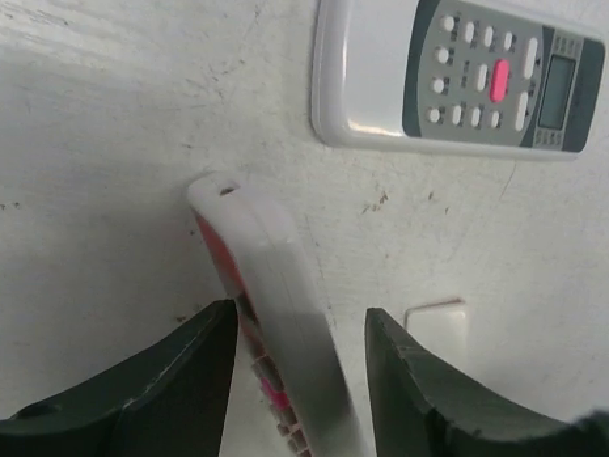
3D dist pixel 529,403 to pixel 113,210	24 centimeters
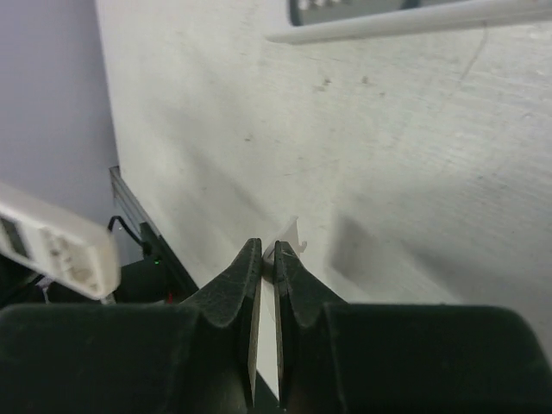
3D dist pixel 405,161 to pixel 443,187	2 centimeters
